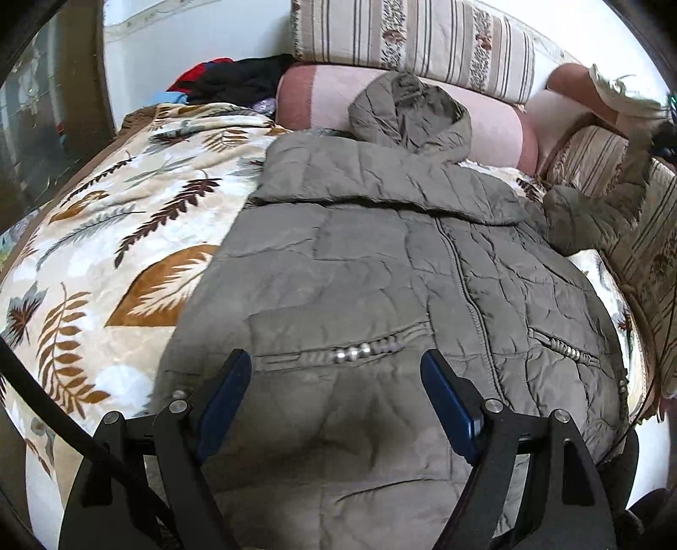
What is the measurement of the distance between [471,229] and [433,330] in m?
0.200

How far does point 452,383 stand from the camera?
83mm

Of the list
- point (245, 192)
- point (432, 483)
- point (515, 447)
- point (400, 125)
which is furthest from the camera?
point (400, 125)

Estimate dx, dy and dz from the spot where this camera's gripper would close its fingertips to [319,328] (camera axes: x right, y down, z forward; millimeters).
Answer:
(-13, -1, 61)

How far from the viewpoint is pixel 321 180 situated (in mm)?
297

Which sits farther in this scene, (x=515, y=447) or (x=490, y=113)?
(x=490, y=113)

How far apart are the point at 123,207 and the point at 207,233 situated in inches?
8.39

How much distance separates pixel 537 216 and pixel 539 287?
0.190 metres

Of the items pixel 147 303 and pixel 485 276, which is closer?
pixel 147 303

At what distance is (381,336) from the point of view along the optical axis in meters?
0.190

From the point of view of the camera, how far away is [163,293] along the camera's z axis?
0.227 metres

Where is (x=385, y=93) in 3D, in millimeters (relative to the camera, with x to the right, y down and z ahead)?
(97, -381, 416)

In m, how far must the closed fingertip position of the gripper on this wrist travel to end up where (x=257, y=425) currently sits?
0.079

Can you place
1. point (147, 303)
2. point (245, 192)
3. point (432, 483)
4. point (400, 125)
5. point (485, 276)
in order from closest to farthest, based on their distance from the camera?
point (432, 483) < point (147, 303) < point (485, 276) < point (245, 192) < point (400, 125)

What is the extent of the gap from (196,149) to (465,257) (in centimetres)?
56.1

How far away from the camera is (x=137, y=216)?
30.5 cm

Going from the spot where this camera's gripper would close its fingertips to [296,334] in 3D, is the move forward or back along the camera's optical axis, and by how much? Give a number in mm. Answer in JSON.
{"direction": "forward", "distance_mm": 57}

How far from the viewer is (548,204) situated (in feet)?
1.055

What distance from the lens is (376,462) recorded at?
13.3cm

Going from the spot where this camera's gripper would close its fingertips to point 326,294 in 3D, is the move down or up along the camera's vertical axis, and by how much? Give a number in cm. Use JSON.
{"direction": "up", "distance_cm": 2.5}

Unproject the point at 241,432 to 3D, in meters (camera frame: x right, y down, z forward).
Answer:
(-0.061, 0.097, 0.140)

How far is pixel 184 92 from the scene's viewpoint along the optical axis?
609 millimetres

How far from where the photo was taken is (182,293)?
23.3cm

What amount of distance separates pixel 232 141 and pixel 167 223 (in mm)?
303

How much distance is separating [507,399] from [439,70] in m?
0.787

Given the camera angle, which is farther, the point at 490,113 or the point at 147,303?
the point at 490,113

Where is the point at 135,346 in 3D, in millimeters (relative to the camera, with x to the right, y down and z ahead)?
(-188, 59, 184)
